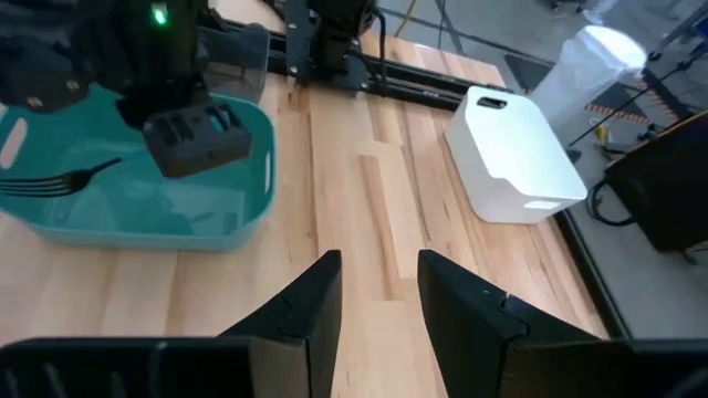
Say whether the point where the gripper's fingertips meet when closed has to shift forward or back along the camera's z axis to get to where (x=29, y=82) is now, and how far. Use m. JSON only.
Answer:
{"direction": "forward", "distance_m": 0.069}

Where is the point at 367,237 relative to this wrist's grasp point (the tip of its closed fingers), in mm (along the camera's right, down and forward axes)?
(9, 24, 311)

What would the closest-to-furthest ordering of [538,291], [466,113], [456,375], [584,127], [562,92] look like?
1. [456,375]
2. [538,291]
3. [466,113]
4. [562,92]
5. [584,127]

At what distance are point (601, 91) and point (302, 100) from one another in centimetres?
215.8

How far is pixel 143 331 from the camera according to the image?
0.292 metres

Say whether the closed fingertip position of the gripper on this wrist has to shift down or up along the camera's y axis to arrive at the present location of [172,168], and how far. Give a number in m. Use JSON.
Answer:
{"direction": "up", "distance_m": 0.037}

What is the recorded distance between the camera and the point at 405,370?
0.350 metres

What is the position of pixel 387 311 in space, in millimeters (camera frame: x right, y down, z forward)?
(39, 116, 378)

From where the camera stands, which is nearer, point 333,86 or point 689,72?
point 333,86

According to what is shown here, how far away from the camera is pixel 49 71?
7.07 inches

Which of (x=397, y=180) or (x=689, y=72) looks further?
(x=689, y=72)

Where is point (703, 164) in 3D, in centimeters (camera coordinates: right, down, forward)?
(174.3, -18.3, 175.4)

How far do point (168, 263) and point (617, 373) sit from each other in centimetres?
35.1

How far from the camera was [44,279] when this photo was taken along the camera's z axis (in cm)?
28.7

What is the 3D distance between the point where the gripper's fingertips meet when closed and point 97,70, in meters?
0.196

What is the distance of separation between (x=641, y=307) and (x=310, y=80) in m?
2.044

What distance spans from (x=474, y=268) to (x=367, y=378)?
0.201 metres

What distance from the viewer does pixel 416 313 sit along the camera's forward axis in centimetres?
38.9

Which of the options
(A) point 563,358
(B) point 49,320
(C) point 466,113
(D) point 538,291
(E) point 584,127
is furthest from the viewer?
(E) point 584,127

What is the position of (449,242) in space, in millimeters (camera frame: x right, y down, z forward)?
(127, 54, 461)

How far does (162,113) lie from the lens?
0.208 metres

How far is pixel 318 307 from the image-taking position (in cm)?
6.8

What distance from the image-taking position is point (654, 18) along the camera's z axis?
155.13 inches

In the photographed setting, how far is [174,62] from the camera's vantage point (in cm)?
21.7

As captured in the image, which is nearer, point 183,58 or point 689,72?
point 183,58

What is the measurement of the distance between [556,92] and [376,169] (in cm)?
204.7

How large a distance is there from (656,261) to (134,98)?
2.585 meters
